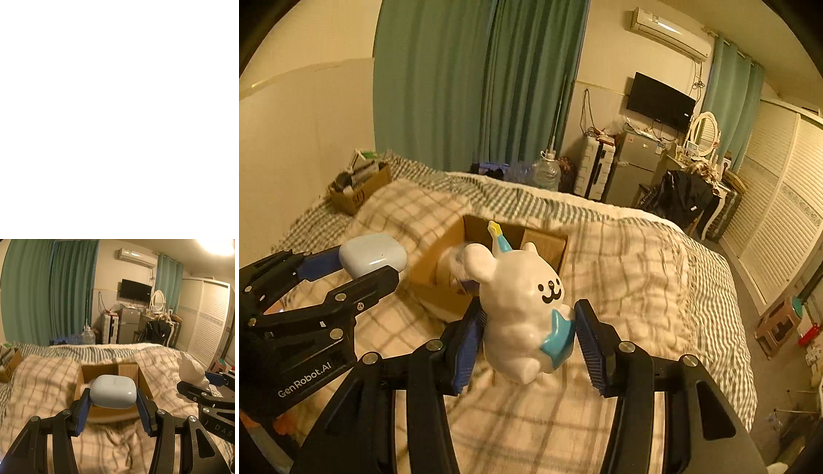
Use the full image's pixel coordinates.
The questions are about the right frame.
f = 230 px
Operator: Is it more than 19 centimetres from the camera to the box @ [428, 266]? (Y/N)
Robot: Y
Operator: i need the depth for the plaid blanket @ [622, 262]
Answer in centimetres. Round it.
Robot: ~44 centimetres
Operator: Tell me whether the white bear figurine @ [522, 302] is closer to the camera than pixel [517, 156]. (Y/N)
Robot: Y
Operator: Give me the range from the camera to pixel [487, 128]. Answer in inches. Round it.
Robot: ~86 inches
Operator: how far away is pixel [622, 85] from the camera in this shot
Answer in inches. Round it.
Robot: ~67 inches
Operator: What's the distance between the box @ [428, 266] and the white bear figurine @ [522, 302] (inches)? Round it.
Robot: ~12 inches
